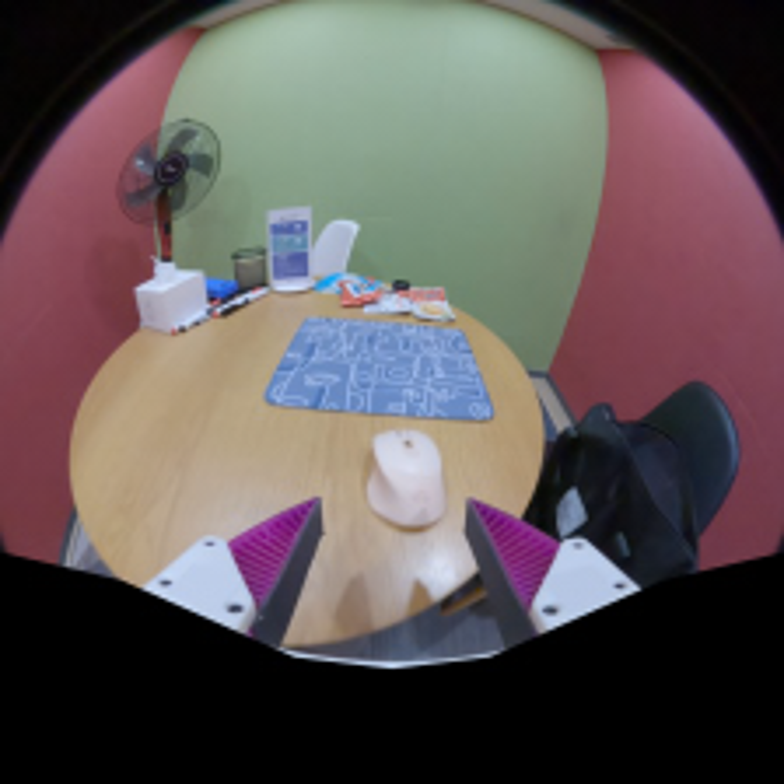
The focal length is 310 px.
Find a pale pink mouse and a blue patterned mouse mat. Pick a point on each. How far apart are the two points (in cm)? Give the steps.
Pale pink mouse: pixel (407, 477), depth: about 25.5 cm
Blue patterned mouse mat: pixel (376, 358), depth: about 46.4 cm
Offset in the image plane: about 12.9 cm
Depth offset = 46.4 - 25.5 = 20.9 cm
Straight-line distance = sqrt(offset in the image plane^2 + depth offset^2) = sqrt(12.9^2 + 20.9^2) = 24.6 cm
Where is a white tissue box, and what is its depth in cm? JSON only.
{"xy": [169, 299], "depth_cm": 45.1}
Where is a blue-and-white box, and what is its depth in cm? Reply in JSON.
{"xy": [288, 253], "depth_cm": 61.1}
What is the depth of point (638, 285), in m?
0.971
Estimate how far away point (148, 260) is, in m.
1.136
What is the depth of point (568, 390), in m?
1.583
